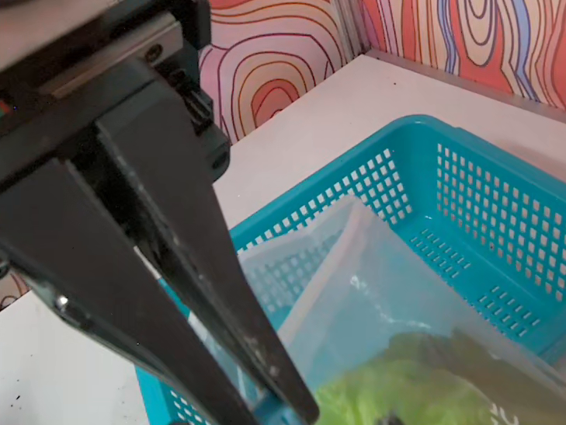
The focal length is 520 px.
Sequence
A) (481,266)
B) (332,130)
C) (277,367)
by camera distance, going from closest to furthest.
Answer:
(277,367) → (481,266) → (332,130)

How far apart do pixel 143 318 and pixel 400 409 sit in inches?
3.73

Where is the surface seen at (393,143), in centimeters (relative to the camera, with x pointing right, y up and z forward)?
(11.5, 7.0, 54.4)

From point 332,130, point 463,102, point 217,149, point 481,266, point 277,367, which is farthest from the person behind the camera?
point 332,130

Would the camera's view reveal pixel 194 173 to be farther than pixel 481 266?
No

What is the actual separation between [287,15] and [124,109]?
792 mm

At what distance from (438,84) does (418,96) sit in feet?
0.123

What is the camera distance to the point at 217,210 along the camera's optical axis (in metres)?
0.122

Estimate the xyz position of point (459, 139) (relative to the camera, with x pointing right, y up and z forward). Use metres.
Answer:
(0.169, 0.068, 0.498)

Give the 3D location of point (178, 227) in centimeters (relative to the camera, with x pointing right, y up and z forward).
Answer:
(-2.4, -0.2, 11.8)

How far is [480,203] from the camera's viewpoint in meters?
0.500

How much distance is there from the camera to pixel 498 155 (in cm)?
46.4

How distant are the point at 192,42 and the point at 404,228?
1.515 feet

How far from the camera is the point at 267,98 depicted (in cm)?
89.9

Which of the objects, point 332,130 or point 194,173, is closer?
point 194,173

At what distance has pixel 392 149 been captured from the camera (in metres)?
0.545

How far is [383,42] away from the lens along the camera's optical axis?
0.898 m

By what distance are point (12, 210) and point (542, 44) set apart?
0.670 m

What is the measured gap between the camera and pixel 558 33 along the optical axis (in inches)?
23.51

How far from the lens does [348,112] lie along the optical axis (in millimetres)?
788

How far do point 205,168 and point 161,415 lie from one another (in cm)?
32.1

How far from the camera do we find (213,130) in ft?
0.579

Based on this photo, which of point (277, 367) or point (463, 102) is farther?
point (463, 102)
